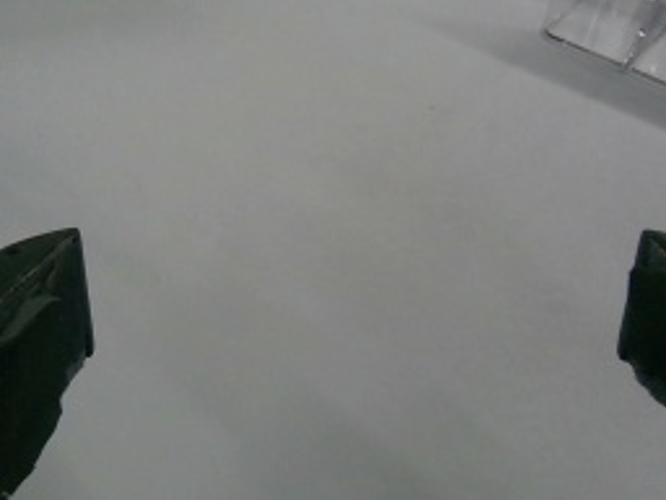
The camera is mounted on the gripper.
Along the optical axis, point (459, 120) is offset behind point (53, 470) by 0.08 meters.
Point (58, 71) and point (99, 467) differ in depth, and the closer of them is point (99, 467).
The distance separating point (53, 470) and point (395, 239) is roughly 0.13 meters.
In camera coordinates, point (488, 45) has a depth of 0.27 meters.
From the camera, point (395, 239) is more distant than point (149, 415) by 0.04 meters.
